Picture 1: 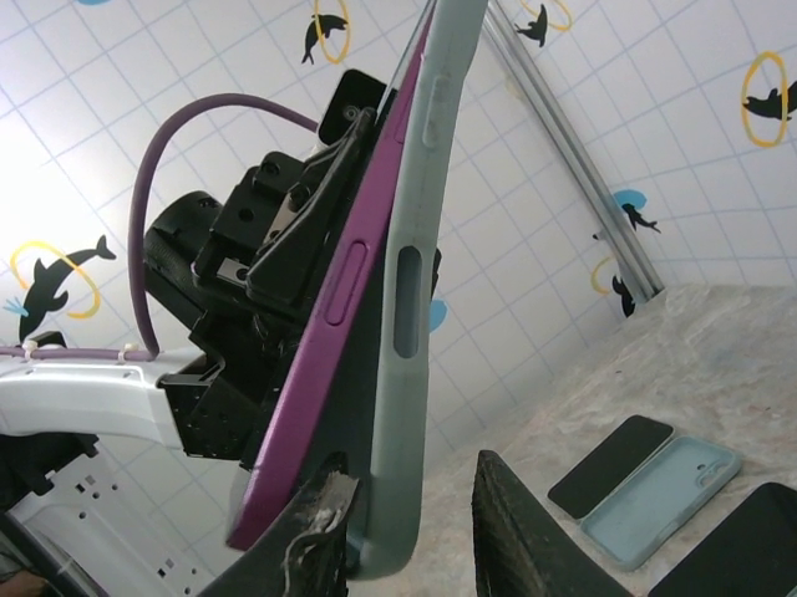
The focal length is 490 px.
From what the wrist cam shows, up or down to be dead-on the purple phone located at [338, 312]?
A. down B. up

B.

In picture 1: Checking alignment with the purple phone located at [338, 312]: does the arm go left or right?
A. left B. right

A.

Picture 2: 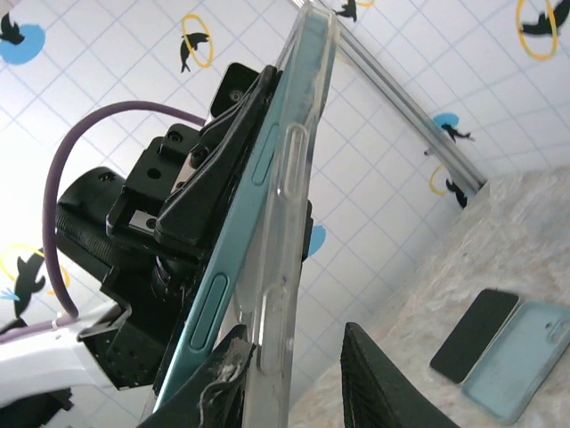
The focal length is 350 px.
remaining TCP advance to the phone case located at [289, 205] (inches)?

0.9 in

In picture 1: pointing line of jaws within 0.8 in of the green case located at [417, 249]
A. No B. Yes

A.

